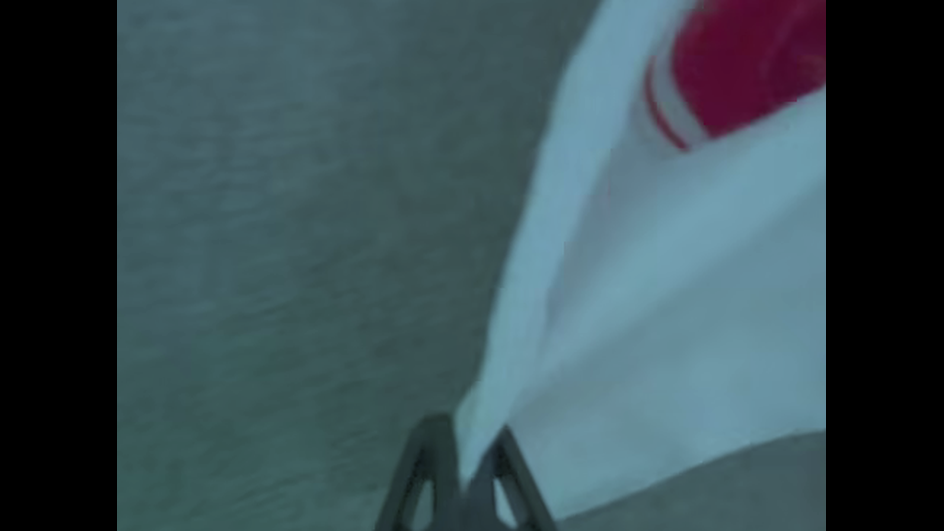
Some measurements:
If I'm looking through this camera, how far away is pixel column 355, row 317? About 15.0 cm.
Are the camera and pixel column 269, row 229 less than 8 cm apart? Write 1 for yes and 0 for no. 0
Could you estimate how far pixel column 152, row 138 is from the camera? About 14.4 cm.
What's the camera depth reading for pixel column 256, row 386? About 14.1 cm.
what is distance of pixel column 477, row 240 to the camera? About 16.2 cm.
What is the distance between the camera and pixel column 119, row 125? About 14.2 cm.
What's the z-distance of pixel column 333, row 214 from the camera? About 15.2 cm.
